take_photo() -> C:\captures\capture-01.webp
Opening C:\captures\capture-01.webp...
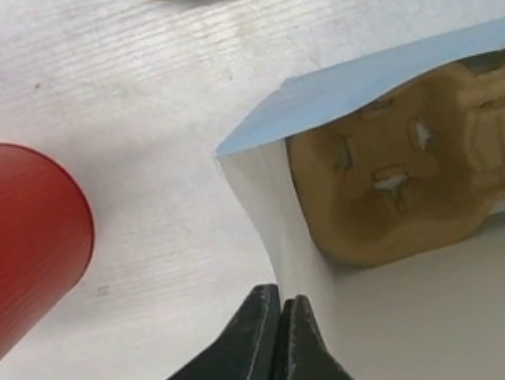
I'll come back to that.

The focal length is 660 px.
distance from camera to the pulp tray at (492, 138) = 32.8 centimetres
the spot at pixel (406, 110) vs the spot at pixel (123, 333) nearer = the spot at pixel (406, 110)
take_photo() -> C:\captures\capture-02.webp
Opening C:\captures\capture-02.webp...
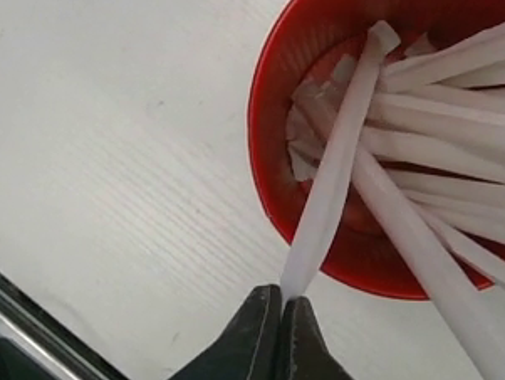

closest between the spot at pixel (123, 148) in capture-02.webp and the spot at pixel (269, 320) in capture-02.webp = the spot at pixel (269, 320) in capture-02.webp
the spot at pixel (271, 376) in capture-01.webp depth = 9.5 centimetres
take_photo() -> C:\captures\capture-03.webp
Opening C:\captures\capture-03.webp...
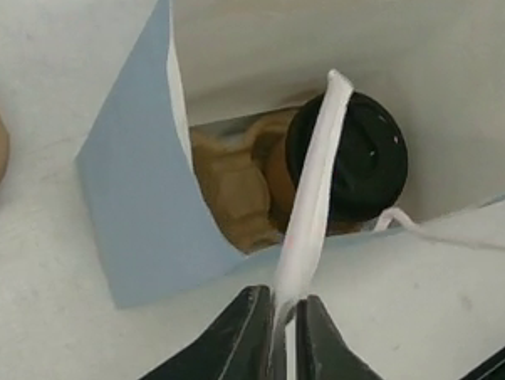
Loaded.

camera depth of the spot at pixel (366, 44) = 40.2 centimetres
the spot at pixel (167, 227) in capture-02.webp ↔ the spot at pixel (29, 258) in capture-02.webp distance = 7.9 centimetres
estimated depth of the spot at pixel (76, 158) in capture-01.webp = 40.8 centimetres
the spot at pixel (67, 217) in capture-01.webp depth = 38.5 centimetres
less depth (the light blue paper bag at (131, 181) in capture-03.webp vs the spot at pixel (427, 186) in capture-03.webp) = the light blue paper bag at (131, 181) in capture-03.webp
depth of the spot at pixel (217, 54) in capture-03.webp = 34.3 centimetres
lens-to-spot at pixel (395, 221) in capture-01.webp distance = 35.5 centimetres
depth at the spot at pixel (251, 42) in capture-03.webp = 34.3 centimetres
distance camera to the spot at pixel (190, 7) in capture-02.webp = 34.7 centimetres
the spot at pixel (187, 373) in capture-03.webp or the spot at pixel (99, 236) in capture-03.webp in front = the spot at pixel (187, 373) in capture-03.webp
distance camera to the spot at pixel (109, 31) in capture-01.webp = 38.9 centimetres
